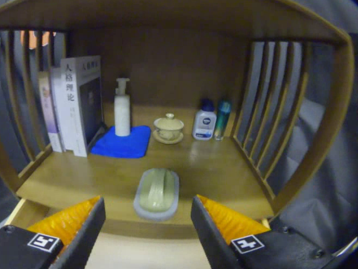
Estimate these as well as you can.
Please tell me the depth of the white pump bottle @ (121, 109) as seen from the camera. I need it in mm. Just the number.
461
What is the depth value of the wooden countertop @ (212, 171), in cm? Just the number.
40.2
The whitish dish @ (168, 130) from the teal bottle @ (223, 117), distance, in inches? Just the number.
7.0
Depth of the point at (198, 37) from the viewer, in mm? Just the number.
415
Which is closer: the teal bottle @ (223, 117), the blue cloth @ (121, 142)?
blue cloth
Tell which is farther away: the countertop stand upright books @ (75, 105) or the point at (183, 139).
point at (183, 139)
